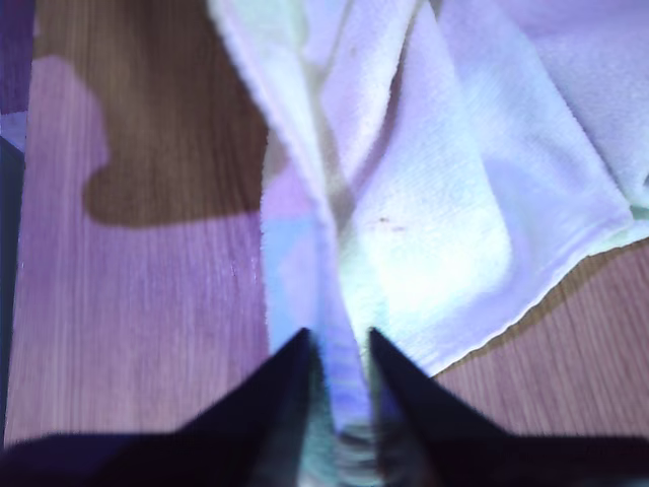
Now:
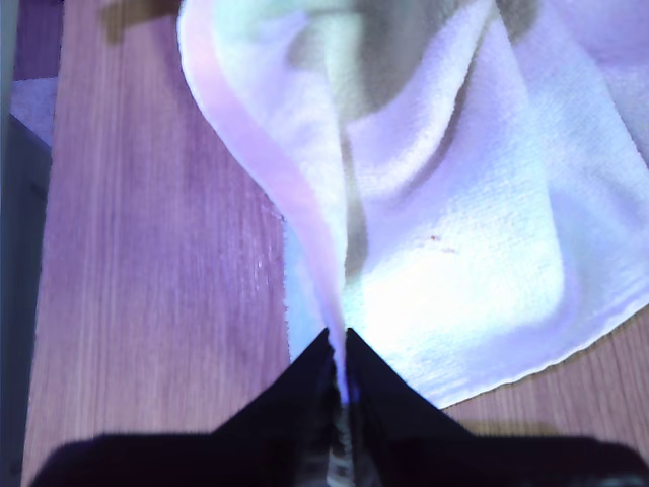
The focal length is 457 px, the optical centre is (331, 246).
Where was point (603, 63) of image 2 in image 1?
[536, 37]
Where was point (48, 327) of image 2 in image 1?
[24, 321]
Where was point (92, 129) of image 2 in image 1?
[62, 133]
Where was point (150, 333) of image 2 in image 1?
[121, 321]
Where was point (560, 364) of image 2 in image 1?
[516, 325]
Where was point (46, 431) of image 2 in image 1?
[24, 418]
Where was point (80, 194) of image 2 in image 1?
[52, 194]
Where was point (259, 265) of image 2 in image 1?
[223, 251]
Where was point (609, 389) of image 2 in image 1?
[565, 347]
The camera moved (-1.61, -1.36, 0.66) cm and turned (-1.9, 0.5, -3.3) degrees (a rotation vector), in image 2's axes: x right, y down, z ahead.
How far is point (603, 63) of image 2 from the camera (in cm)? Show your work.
Same point in image 1: (536, 37)
Lens distortion: small
Without the rotation = (536, 37) rotated by (1.9, -0.5, 3.3) degrees = (547, 32)
Disparity in x = 547 − 603 = -56 px
Pixels from centre = 547 − 331 = 216 px
Depth = (focal length × move right − pixels from centre × move ahead) ÷ disparity = (457 × (-1.61) − 216 × 0.66) ÷ (-56) = (-735.77 − 142.56) ÷ (-56) = -878.33 ÷ (-56) = 15.7 cm
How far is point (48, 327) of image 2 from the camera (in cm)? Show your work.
Same point in image 1: (24, 321)
Lens distortion: small
Without the rotation = (24, 321) rotated by (1.9, -0.5, 3.3) degrees = (16, 288)
Disparity in y = 288 − 327 = -39 px
Pixels from centre = 288 − 246 = 42 px
Depth = (focal length × move down − pixels from centre × move ahead) ÷ disparity = (457 × (-1.36) − 42 × 0.66) ÷ (-39) = (-621.52 − 27.72) ÷ (-39) = -649.24 ÷ (-39) = 16.6 cm
